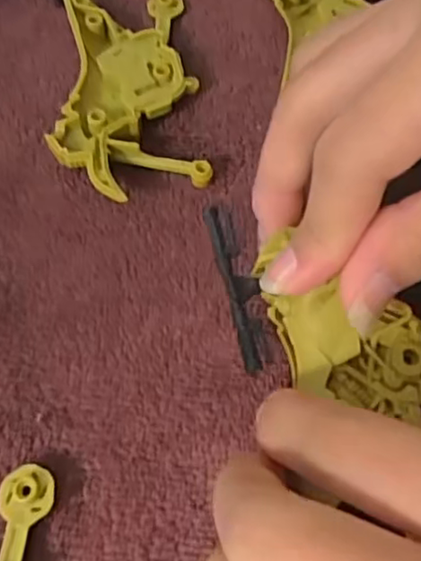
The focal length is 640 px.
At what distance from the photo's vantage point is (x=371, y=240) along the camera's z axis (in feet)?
0.514

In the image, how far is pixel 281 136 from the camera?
173 millimetres

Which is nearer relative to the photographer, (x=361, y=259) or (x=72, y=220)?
(x=361, y=259)

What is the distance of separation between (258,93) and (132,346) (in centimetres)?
10.3

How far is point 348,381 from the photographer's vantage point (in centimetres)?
16.9

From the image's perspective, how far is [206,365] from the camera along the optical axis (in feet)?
0.622

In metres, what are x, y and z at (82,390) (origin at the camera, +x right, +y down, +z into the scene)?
(-0.036, 0.031, 0.187)

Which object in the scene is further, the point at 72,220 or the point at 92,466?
the point at 72,220

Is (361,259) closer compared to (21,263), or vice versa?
(361,259)

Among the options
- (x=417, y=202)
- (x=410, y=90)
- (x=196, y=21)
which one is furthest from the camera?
(x=196, y=21)

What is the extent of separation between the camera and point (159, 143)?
22.0cm

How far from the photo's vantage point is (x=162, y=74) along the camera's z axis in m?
0.224

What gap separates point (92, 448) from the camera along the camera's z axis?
0.181 m

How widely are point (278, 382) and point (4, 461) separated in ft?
0.254

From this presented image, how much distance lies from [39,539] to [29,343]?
2.09 inches

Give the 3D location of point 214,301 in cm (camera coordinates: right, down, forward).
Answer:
(0.1, 0.6, 19.7)

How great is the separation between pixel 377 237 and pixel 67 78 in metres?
0.142

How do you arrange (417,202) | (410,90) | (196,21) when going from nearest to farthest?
(410,90) → (417,202) → (196,21)

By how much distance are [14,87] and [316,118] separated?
0.123 metres

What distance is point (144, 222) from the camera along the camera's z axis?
20.8 cm

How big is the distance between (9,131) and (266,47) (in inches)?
3.94

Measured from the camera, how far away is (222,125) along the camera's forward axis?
0.741 feet

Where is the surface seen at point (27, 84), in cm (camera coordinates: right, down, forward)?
(-6.8, -7.3, 23.4)
